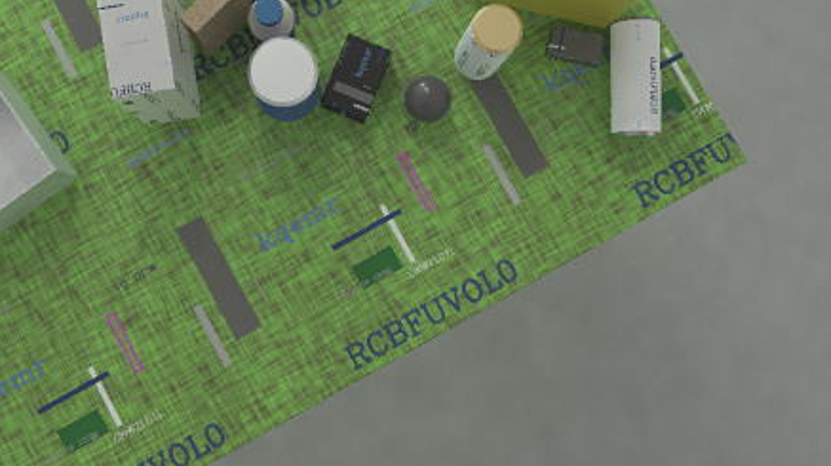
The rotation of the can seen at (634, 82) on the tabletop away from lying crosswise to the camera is 89 degrees.
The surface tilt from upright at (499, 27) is 90 degrees.
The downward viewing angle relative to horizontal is 84 degrees.
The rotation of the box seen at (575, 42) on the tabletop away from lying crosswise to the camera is 12 degrees.
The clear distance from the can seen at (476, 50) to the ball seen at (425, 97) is 0.027 m.
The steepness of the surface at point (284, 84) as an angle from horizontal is 0 degrees.
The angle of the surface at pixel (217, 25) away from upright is 1 degree.
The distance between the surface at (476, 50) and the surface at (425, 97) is 0.086 m.
